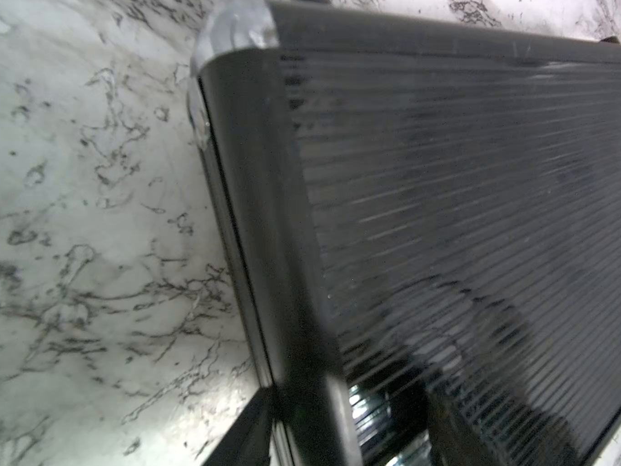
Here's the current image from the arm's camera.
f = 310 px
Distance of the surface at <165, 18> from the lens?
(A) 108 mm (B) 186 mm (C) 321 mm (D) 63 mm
A
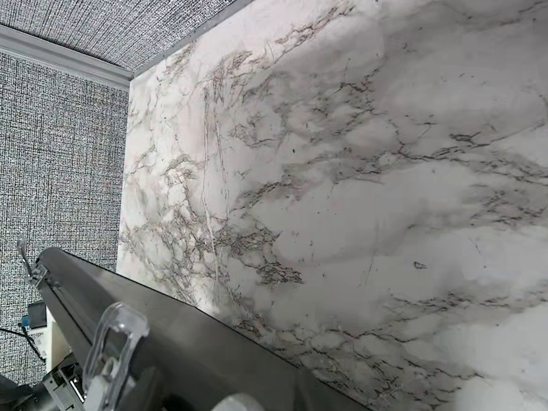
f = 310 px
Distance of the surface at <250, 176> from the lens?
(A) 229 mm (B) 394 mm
B
